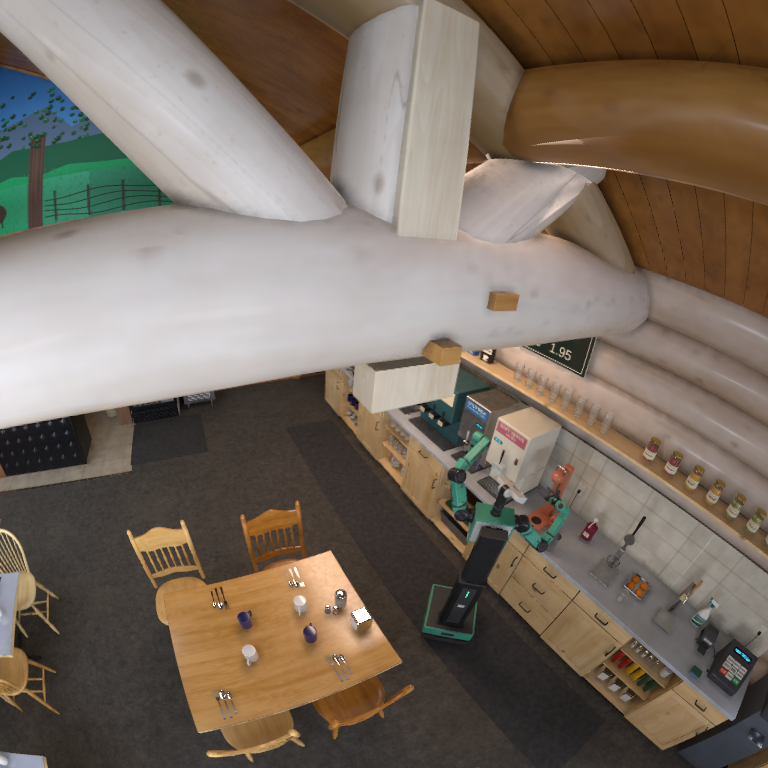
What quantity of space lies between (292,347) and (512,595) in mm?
2868

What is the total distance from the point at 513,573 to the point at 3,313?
10.773ft

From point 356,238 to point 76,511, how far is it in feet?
14.093

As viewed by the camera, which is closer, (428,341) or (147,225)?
(147,225)

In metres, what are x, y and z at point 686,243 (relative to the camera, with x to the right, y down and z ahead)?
(1.614, -0.750, 1.337)

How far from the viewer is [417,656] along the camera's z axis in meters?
2.244

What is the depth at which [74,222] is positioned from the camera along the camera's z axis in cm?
57.7

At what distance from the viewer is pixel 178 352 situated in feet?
2.287

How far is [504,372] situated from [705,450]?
1818 millimetres

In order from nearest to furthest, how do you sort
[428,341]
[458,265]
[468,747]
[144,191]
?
[458,265]
[428,341]
[468,747]
[144,191]

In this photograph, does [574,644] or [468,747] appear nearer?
[468,747]

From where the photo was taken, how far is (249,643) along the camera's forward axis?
159.2 cm

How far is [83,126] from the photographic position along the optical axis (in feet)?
9.138

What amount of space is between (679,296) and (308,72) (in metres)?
2.737

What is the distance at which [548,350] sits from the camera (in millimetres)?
2717

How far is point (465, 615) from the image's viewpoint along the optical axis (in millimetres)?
2198

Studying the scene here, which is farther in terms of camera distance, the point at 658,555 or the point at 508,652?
the point at 508,652

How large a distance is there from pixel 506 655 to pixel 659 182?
3327mm

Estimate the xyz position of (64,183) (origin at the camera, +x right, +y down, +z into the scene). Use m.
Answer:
(-4.443, -2.788, 3.023)

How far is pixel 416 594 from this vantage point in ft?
9.172

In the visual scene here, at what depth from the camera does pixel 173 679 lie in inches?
66.77

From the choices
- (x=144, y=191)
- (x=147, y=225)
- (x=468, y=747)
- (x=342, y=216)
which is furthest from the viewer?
(x=144, y=191)

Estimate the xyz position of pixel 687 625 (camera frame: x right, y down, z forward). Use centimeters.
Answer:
(215.2, 171.2, 147.8)
